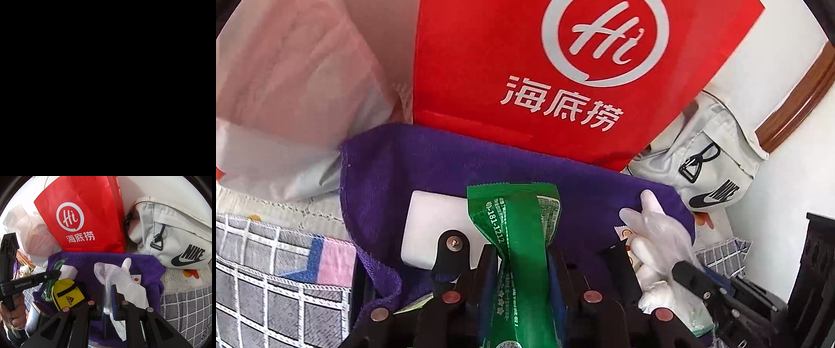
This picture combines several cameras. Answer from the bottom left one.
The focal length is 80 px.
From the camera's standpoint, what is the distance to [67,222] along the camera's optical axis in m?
0.169

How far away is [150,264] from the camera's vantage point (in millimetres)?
175

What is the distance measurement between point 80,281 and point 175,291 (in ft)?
0.829

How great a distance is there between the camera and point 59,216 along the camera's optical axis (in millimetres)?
156

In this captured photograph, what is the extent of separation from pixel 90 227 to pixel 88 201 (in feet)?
0.210

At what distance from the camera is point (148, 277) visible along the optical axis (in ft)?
0.539

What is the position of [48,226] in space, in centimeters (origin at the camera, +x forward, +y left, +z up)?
(18.9, 19.3, 12.9)

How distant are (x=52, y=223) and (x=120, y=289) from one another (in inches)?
10.09

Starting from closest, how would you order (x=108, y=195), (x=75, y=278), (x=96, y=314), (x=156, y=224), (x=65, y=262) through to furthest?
(x=96, y=314) < (x=108, y=195) < (x=156, y=224) < (x=75, y=278) < (x=65, y=262)

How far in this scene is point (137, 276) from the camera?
0.184m

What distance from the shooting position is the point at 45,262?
10.52 inches

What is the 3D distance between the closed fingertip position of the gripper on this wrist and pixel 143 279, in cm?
9.2

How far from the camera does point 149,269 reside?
0.558 feet

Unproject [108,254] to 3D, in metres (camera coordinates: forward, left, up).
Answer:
(0.222, -0.002, 0.032)

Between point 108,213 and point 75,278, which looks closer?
point 108,213

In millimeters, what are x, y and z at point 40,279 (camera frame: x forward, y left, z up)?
(116, 129, -26)

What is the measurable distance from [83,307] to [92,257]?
0.604ft

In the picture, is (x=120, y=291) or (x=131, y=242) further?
(x=131, y=242)

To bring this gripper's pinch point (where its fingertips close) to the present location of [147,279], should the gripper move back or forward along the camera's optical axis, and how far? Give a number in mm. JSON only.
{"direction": "forward", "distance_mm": 36}

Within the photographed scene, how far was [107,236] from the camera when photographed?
0.189 m

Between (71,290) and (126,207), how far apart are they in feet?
0.957

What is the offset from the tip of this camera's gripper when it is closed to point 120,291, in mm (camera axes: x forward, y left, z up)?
(9, -22, -8)

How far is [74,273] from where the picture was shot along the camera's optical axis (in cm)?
22.8

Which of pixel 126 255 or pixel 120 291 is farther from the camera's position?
pixel 126 255

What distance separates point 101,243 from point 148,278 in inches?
5.74

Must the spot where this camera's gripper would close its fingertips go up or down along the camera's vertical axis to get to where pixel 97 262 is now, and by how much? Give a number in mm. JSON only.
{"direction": "up", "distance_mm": 48}

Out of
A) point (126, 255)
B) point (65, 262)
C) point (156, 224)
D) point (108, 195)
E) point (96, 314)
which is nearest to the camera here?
point (96, 314)
